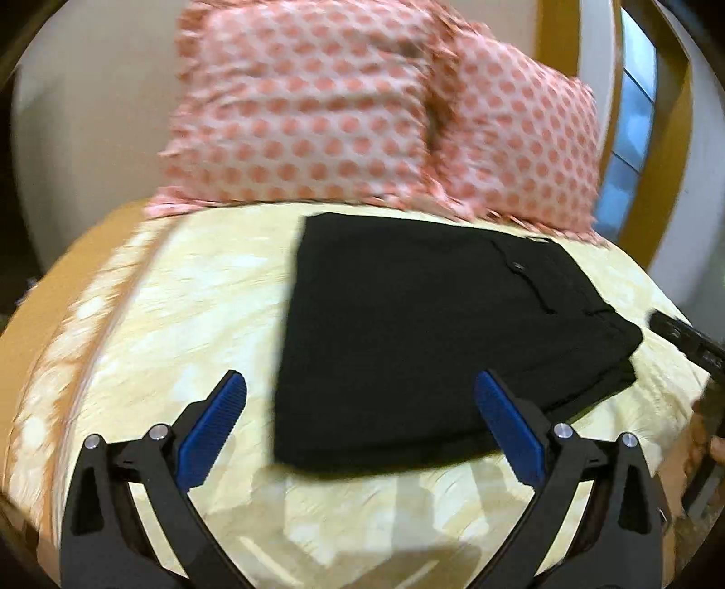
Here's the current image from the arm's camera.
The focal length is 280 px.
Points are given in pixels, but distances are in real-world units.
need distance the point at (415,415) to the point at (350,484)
About 0.051 m.
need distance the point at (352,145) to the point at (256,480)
About 0.412 m.
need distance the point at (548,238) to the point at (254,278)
About 0.495 m.
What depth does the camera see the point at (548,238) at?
About 0.429 m.
